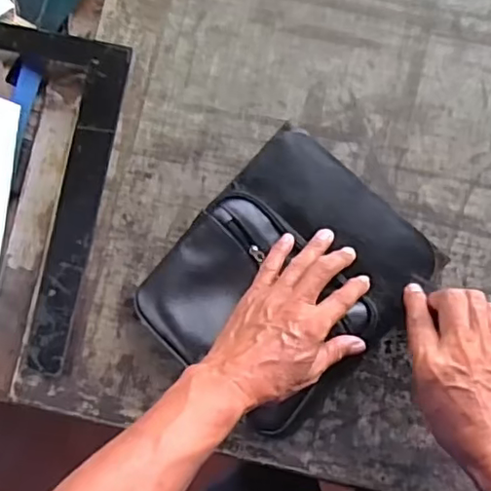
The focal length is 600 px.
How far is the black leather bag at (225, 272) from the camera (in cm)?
52.0
